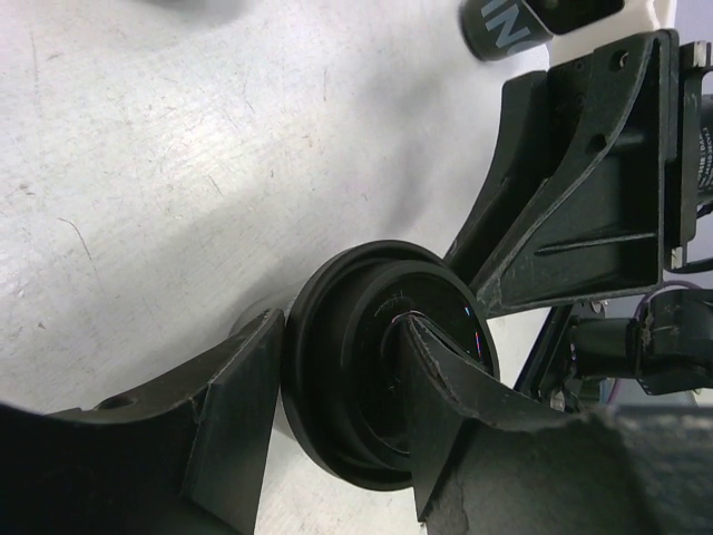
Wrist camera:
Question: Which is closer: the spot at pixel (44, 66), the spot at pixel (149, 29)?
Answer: the spot at pixel (44, 66)

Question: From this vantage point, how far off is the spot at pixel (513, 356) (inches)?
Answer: approx. 15.6 in

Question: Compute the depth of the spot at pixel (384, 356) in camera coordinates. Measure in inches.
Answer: approx. 5.5 in

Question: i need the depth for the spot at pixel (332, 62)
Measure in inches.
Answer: approx. 11.4 in

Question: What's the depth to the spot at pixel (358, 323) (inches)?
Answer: approx. 5.3 in

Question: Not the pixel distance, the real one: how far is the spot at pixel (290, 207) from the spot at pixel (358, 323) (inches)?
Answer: approx. 5.3 in

